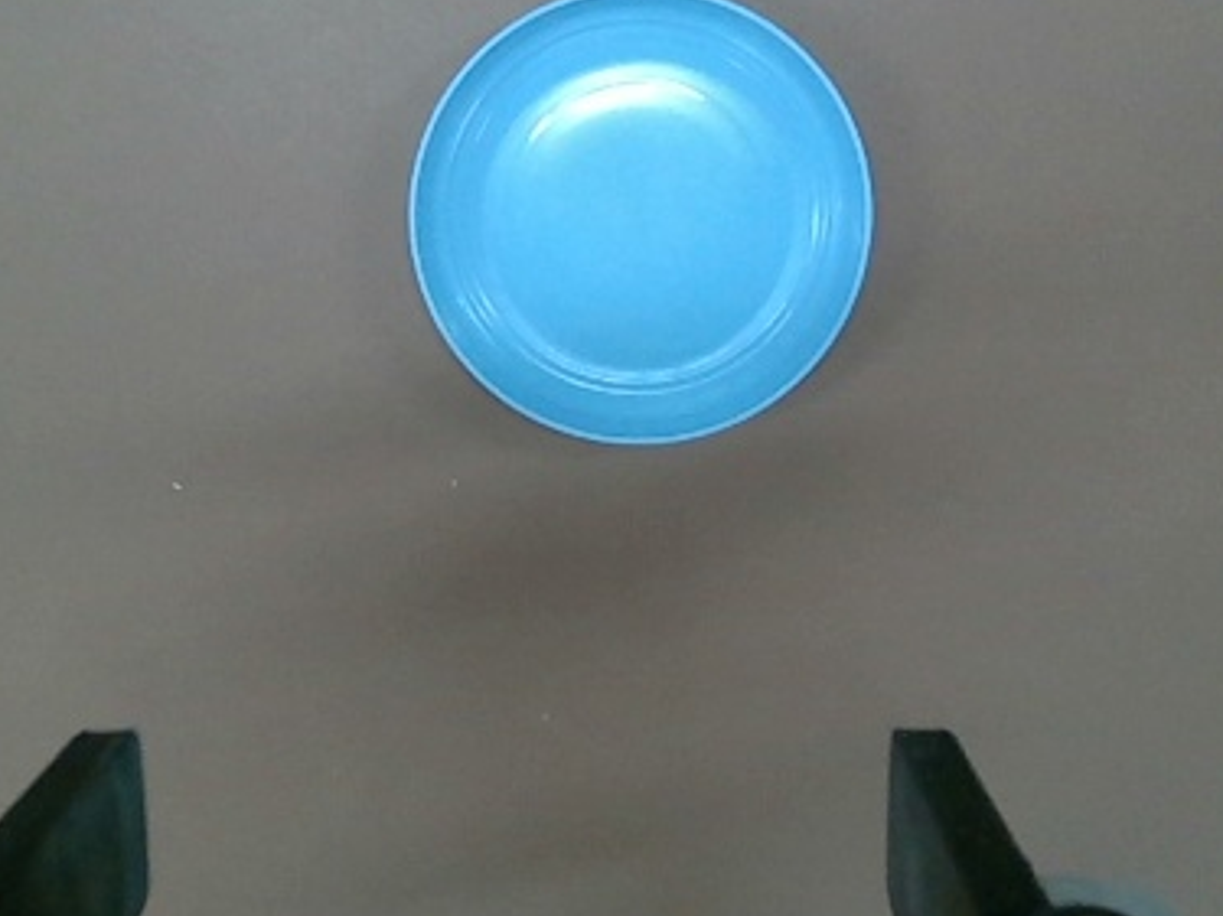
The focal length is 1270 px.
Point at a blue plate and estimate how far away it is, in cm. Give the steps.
Position in the image: (644, 187)
Edge pixels: (412, 213), (872, 213)
Size in the image = 872 - 412 = 460 px
Actual size: about 19.7 cm
Depth = focal length * actual size / size in the image = 1270 * 19.7 / 460 = 54.4 cm
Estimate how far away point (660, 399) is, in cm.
56.1
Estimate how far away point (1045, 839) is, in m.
0.61
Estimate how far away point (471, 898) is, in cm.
60.7
